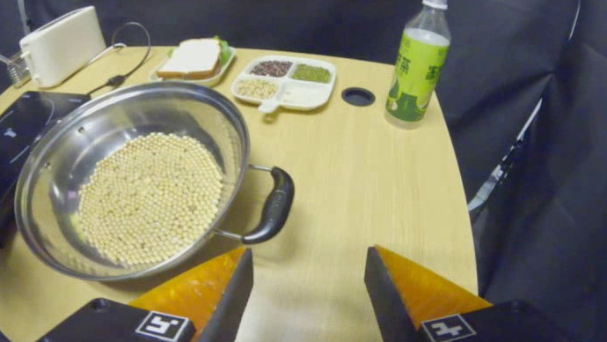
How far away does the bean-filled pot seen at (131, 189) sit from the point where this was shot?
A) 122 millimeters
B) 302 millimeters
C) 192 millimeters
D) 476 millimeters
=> B) 302 millimeters
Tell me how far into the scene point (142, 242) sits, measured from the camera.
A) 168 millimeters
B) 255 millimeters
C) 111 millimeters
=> B) 255 millimeters
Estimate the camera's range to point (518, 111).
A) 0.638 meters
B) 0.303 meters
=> A) 0.638 meters
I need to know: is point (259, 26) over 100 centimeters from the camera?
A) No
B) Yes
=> A) No
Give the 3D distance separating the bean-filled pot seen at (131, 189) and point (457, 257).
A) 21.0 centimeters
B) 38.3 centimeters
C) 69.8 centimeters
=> B) 38.3 centimeters
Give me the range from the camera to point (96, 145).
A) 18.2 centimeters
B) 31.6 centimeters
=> B) 31.6 centimeters
